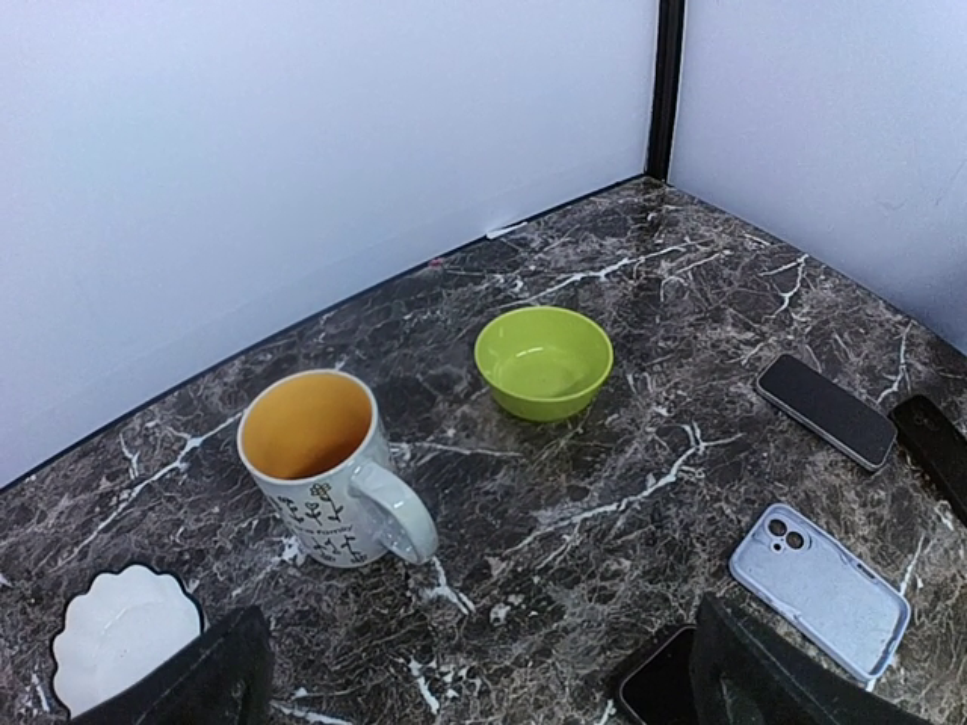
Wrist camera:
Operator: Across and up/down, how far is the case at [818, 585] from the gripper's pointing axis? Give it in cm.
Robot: Aligning the claw with the case at [818, 585] in the tool frame takes 24.8 centimetres right and 17.8 centimetres down.
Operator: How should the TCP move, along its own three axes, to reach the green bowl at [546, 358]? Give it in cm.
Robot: The TCP reaches the green bowl at [546, 358] after a tool-frame translation of 6.3 centimetres right, 9.7 centimetres down and 36.7 centimetres forward.
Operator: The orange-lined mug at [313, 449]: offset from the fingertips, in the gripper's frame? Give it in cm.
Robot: Move the gripper 11.4 centimetres left, 10.7 centimetres down and 23.0 centimetres forward.
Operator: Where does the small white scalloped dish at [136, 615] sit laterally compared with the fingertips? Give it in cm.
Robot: Maybe 25.4 centimetres left.
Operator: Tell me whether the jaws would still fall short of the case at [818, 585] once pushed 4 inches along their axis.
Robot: Yes.
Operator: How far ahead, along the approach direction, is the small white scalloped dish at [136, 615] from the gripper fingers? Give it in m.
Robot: 0.135 metres or so.
